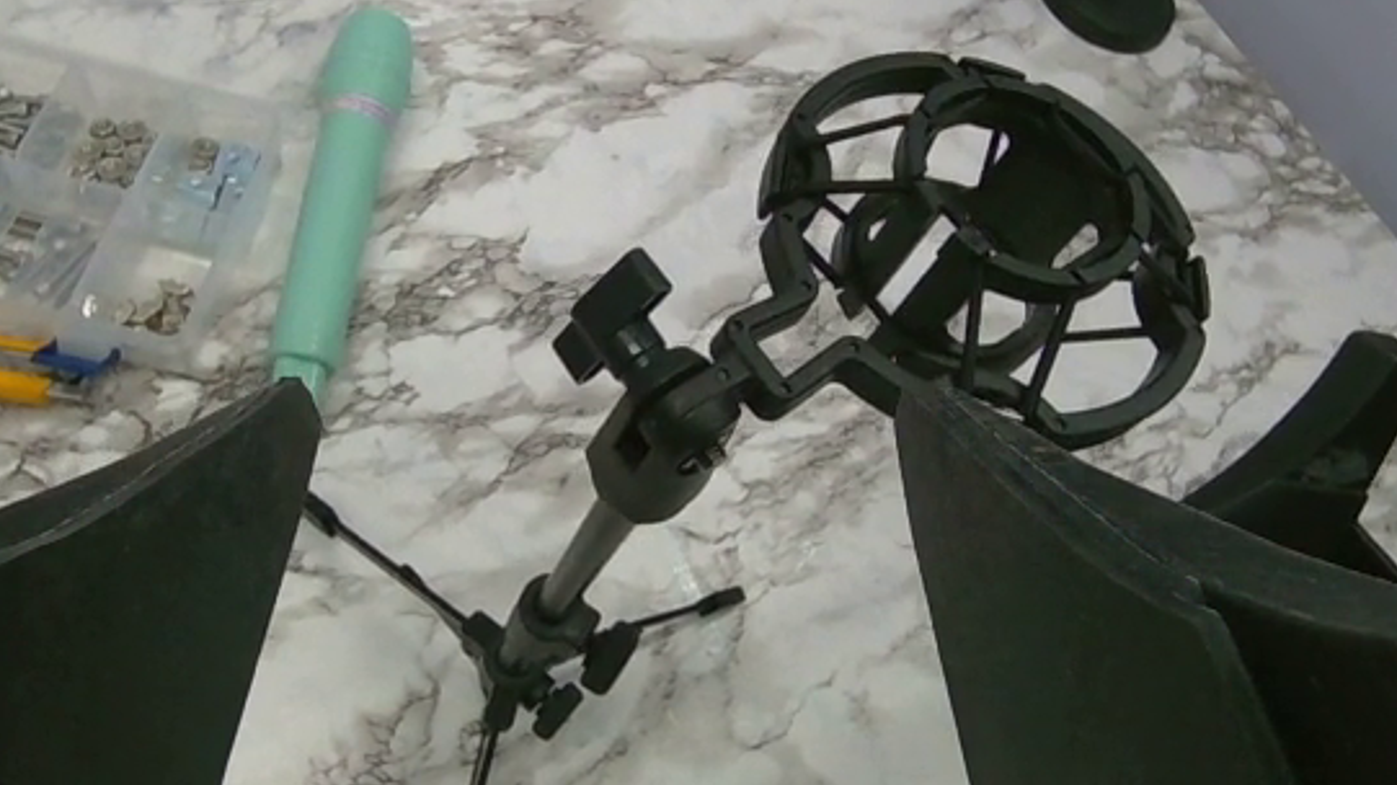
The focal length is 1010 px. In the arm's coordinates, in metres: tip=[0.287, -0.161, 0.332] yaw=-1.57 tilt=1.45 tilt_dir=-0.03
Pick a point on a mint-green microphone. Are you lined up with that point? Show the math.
Mint-green microphone: at (365, 86)
Spot straight below the gripper: (449, 745)
Gap right in the picture ≈ -0.077 m
Gap up in the picture ≈ 0.295 m
Picture right, in the arm's axes = (cos(yaw), sin(yaw)) = (cos(-1.57), sin(-1.57)) = (0.001, -1.000)
Picture up, in the arm's axes = (-sin(yaw), cos(yaw)) = (1.000, 0.001)
Move = gap right × picture right + gap up × picture up = -0.077 × (0.001, -1.000) + 0.295 × (1.000, 0.001) = (0.295, 0.077) m
Goal = tip + move = (0.287, -0.161) + (0.295, 0.077) = (0.582, -0.084) m
Length of the move = √(0.295² + 0.077²) = 0.305 m
Lined up (within 0.02 m)? 0.305 ≥ 0.02, so no
